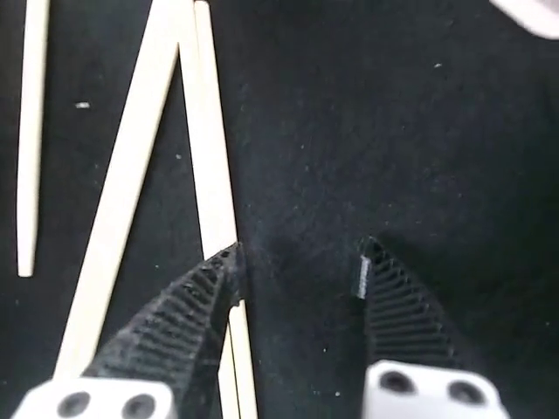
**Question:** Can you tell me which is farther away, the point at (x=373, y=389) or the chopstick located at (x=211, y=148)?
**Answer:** the chopstick located at (x=211, y=148)

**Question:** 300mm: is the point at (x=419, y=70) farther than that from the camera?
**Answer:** no

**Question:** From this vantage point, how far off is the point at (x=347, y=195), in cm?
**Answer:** approx. 13.1cm

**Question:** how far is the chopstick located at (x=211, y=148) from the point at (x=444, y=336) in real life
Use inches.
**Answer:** approx. 3.4in

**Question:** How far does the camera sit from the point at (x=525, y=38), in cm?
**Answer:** approx. 12.3cm

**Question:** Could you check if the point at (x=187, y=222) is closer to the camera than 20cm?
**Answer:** yes

